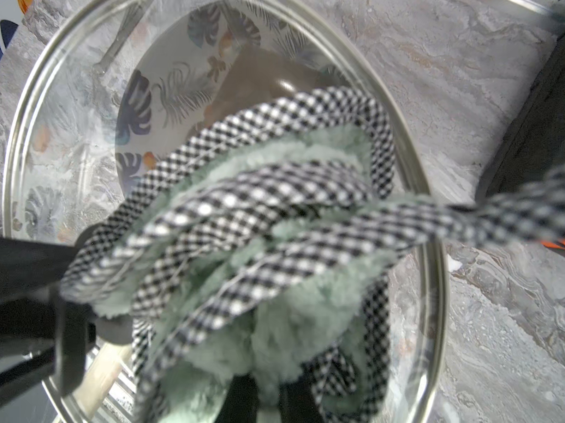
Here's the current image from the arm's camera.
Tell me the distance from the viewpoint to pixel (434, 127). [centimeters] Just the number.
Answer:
33.7
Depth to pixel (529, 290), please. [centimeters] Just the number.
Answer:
32.0
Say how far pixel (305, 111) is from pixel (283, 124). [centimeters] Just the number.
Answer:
0.8
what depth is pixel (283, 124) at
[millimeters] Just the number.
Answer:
74
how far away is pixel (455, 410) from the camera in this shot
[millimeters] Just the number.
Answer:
320
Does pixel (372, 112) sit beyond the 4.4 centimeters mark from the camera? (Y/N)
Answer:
Y
